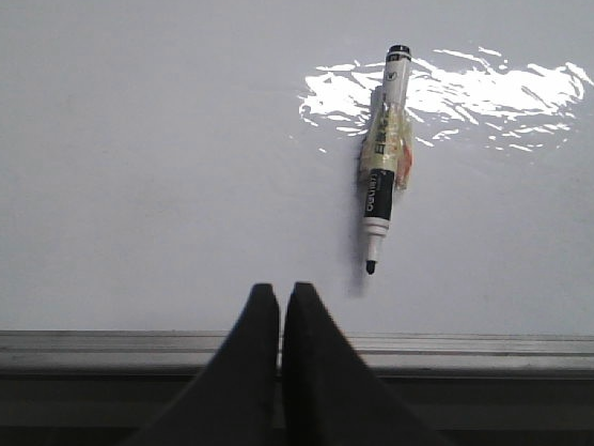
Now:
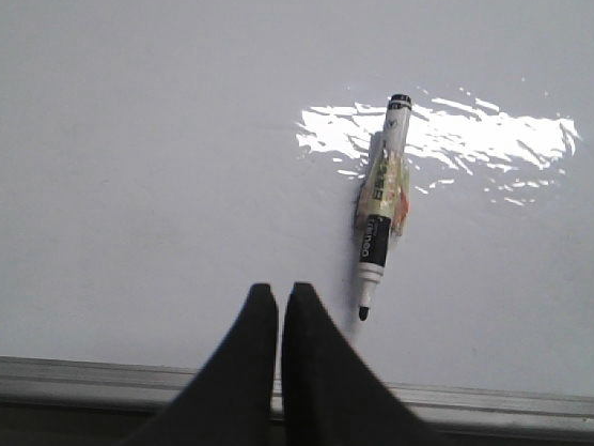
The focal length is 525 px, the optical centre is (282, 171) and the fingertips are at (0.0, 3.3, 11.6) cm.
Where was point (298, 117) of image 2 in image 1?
[296, 78]
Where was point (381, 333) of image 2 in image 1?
[390, 285]
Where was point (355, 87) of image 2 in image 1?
[353, 44]
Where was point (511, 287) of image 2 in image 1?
[520, 233]
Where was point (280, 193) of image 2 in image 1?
[280, 154]
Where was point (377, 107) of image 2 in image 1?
[376, 63]
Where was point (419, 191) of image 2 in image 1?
[422, 144]
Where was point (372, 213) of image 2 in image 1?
[374, 167]
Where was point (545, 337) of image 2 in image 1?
[558, 280]
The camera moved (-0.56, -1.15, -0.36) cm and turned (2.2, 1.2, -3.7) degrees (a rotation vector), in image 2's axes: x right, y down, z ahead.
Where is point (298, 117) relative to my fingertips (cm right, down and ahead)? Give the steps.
Match in image 1: (296, 78)
Lens distortion: small
Without the rotation = (296, 78) rotated by (-2.2, -1.2, 3.7) degrees = (290, 99)
Shift in y = 99 - 117 = -18 px
Pixels from centre = 99 - 171 = -72 px
Depth = (focal length * move down - pixels from centre * move ahead) / shift = (525 * (-1.15) - (-72) * (-0.36)) / (-18) = (-603.75 - 25.92) / (-18) = -629.67 / (-18) = 35.0 cm
Right of the camera = (x - centre x) * depth / focal length = (298 - 282) * 35.0 / 525 = 1.1 cm
Down from the camera = (y - centre y) * depth / focal length = (117 - 171) * 35.0 / 525 = -3.6 cm
From the fingertips = (right, down, depth) - fingertips = (1.1, -3.6, 35.0) - (0.0, 3.3, 11.6) = (1.1, -6.9, 23.4) cm
Between the fingers? no
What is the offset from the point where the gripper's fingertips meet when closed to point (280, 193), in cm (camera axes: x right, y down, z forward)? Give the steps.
Match in image 1: (280, 154)
Lens distortion: small
Without the rotation = (280, 154) rotated by (-2.2, -1.2, 3.7) degrees = (269, 174)
Shift in y = 174 - 193 = -19 px
Pixels from centre = 174 - 171 = 3 px
Depth = (focal length * move down - pixels from centre * move ahead) / shift = (525 * (-1.15) - 3 * (-0.36)) / (-19) = (-603.75 - (-1.08)) / (-19) = -602.67 / (-19) = 31.7 cm
Right of the camera = (x - centre x) * depth / focal length = (280 - 282) * 31.7 / 525 = -0.1 cm
Down from the camera = (y - centre y) * depth / focal length = (193 - 171) * 31.7 / 525 = 1.3 cm
From the fingertips = (right, down, depth) - fingertips = (-0.1, 1.3, 31.7) - (0.0, 3.3, 11.6) = (-0.1, -2.0, 20.1) cm
Between the fingers? no
